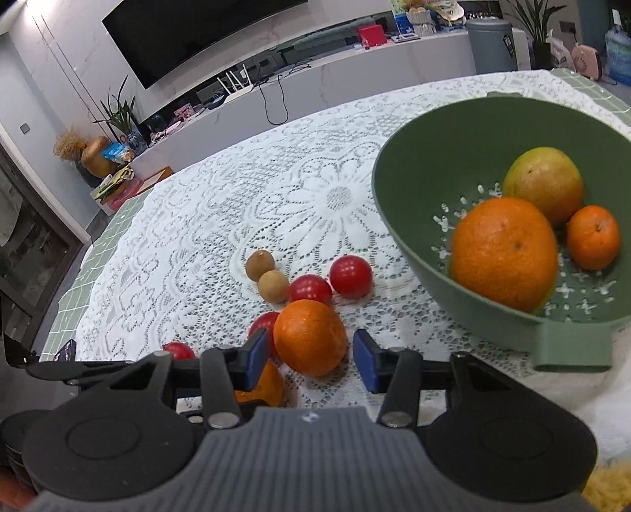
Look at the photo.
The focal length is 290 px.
Operator: Which sits further from the lens, point x=346, y=82 or point x=191, y=187? Reply in plain English.
Robot: Farther: point x=346, y=82
Operator: Which has the larger distance to the camera, point x=559, y=258 or point x=293, y=117? Reply in plain English.
Robot: My answer is point x=293, y=117.
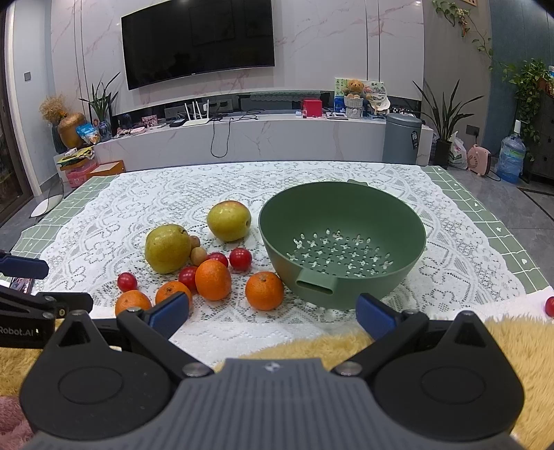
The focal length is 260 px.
Operator: Which sits further from the lens, point x=72, y=163 or point x=144, y=302? Reply in plain English.
Robot: Farther: point x=72, y=163
Operator: Which has the larger distance to the camera, point x=329, y=261 or point x=291, y=108? Reply in plain English.
Robot: My answer is point x=291, y=108.
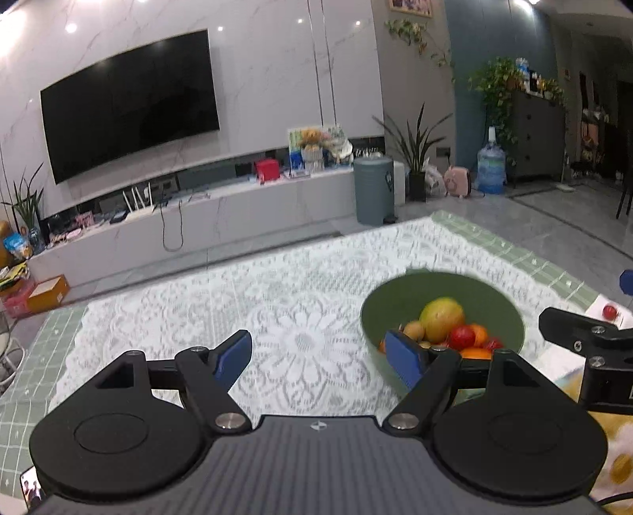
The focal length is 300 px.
Operator: Which sits further from the lens, point x=325, y=403 or point x=229, y=313? Reply in plain English.
Robot: Farther: point x=229, y=313
Operator: Which has the larger distance to the camera, point x=478, y=243 or point x=131, y=163? Reply in plain English.
Robot: My answer is point x=131, y=163.
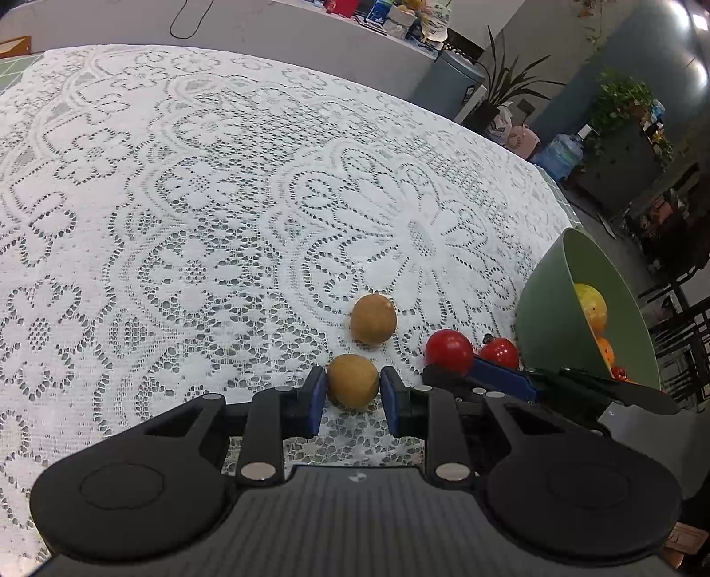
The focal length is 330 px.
Operator: Which sits further from the lens, point x=332, y=201 or point x=250, y=359? Reply in plain English.
Robot: Farther: point x=332, y=201
Operator: Which has the larger distance to the camera, point x=619, y=399 or point x=299, y=227? Reply in plain English.
Robot: My answer is point x=299, y=227.
